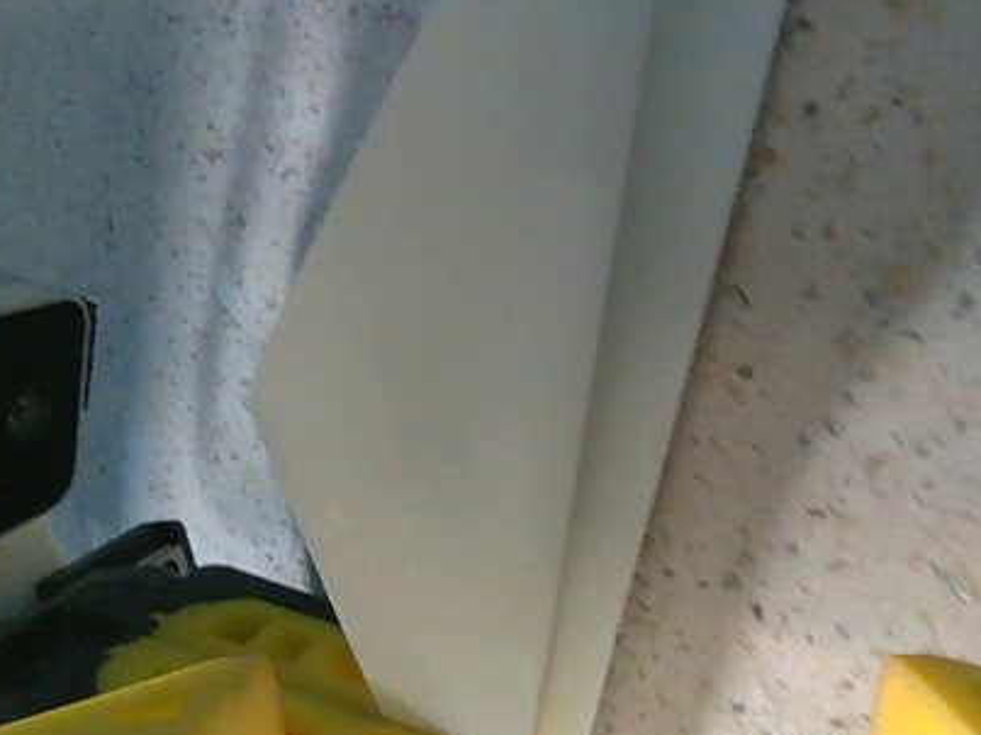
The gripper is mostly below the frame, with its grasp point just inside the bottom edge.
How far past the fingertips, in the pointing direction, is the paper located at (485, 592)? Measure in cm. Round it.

around 5 cm

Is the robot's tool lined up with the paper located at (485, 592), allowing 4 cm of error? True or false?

true

